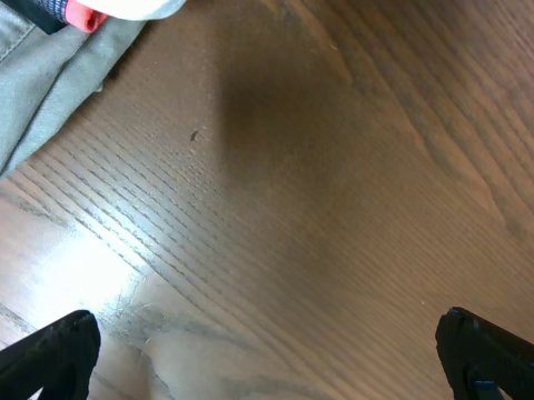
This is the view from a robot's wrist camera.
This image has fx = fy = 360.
[INFO] the cloth at column 3, row 77 distance from fingertips: 16.2 cm.
